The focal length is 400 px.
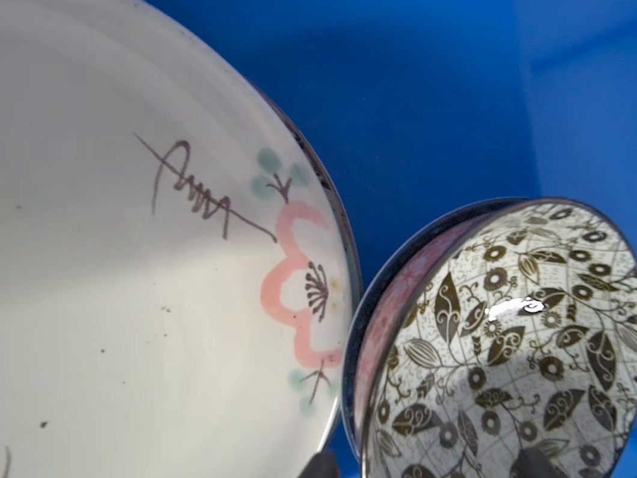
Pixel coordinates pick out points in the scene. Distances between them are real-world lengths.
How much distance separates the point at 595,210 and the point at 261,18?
0.14 m

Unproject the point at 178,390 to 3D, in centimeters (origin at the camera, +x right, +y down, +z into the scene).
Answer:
(-4.6, 5.0, 15.9)

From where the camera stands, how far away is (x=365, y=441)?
108 millimetres

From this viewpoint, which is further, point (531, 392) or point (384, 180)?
point (384, 180)

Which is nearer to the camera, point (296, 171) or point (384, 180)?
point (296, 171)

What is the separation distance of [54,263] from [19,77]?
0.05m

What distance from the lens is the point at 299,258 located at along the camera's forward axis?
5.88 inches

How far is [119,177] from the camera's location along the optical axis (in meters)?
0.15

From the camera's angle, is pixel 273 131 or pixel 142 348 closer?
pixel 273 131

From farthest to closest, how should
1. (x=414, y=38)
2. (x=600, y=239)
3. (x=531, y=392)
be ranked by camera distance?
(x=414, y=38)
(x=531, y=392)
(x=600, y=239)

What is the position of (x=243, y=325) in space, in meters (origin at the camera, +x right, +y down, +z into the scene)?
(-0.024, 0.029, 0.157)

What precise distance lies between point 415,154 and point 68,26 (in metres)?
0.12

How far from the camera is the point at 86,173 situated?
0.15 metres

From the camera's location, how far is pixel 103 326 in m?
0.15

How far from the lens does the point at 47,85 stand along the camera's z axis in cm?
13.9

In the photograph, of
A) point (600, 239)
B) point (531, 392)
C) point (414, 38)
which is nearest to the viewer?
point (600, 239)

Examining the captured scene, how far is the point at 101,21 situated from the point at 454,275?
5.17 inches

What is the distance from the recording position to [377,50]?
0.17 meters

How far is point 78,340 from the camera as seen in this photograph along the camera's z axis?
0.509ft

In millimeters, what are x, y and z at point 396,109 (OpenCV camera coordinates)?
(35, -53, 176)

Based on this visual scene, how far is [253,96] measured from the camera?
133mm
